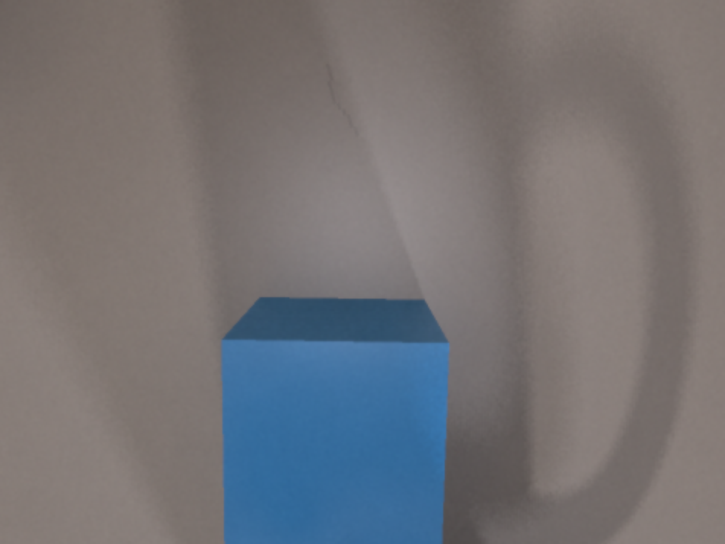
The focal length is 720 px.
### Any idea how far the block at (x=335, y=477) is from the spot at (x=648, y=366)?
A: 8 cm
B: 3 cm
C: 5 cm
D: 2 cm
A

### What's the camera's distance to the spot at (x=316, y=354)?
A: 12 cm
B: 24 cm
A

### Is the spot at (x=666, y=224) nearer the camera than the block at (x=335, y=477) is?
A: No
B: Yes
A

### Depth reading at the spot at (x=648, y=366)?
A: 16 cm
B: 10 cm
A

### At what distance from the camera does the spot at (x=715, y=290) appear?
A: 29 cm
B: 16 cm
B

### Find out if the spot at (x=500, y=102) is farther than 22 cm from the camera
A: Yes
B: No
B

